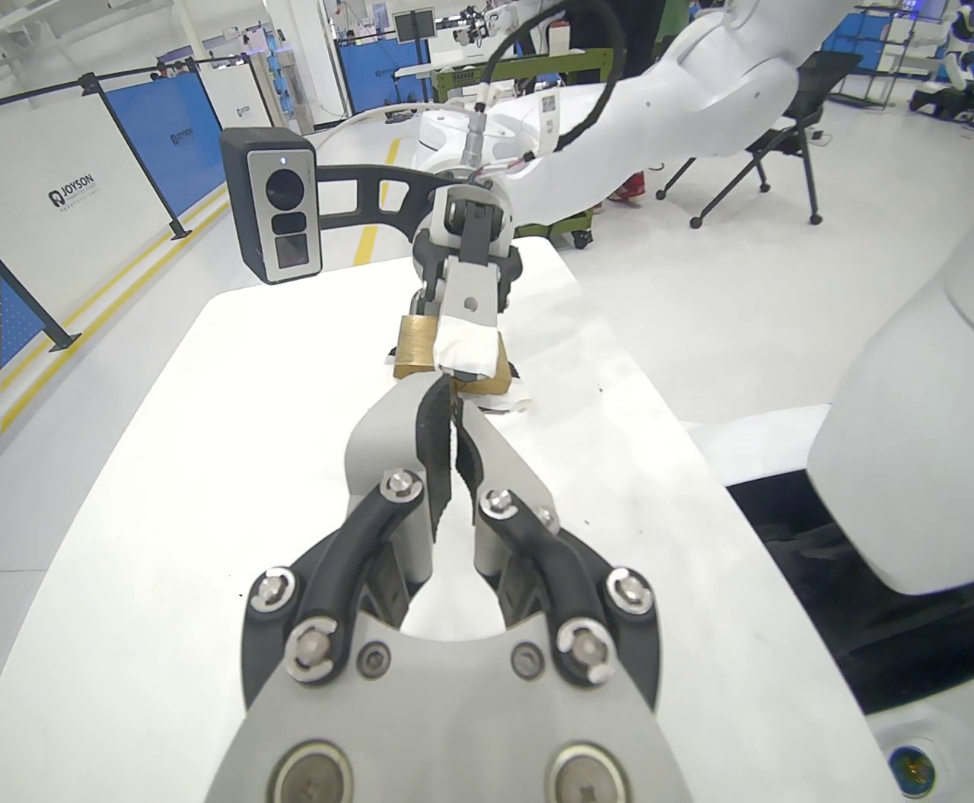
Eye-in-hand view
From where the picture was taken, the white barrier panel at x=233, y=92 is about 339 cm away.
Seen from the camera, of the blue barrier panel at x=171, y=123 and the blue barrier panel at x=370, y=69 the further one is the blue barrier panel at x=370, y=69.
